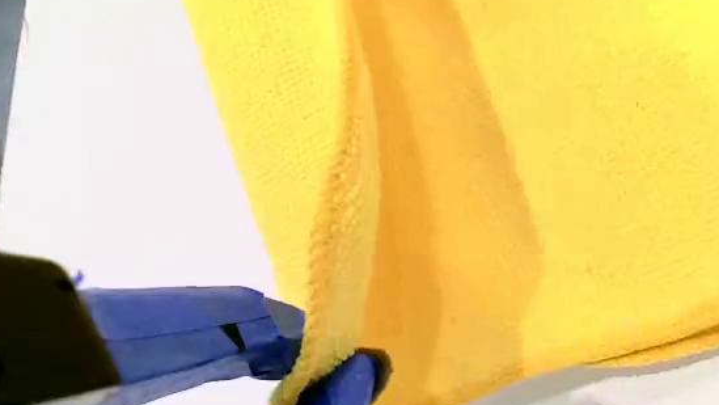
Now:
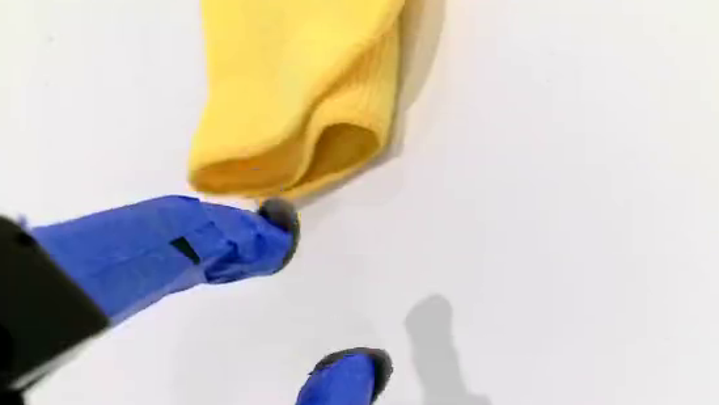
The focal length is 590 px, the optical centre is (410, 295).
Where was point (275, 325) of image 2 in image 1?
out of view
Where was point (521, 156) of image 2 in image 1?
out of view
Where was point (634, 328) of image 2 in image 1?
out of view
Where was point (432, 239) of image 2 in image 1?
out of view
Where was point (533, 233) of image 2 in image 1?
out of view
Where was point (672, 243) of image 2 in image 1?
out of view
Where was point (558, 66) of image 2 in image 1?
out of view
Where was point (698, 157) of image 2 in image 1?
out of view
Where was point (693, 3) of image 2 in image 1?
out of view
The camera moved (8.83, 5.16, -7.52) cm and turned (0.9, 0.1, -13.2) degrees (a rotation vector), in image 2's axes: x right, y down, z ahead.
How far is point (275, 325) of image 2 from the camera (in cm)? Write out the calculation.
In image 1: out of view, so can't triangulate
Estimated depth: about 26.0 cm
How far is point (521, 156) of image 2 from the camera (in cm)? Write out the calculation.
In image 1: out of view, so can't triangulate
Estimated depth: about 18.2 cm
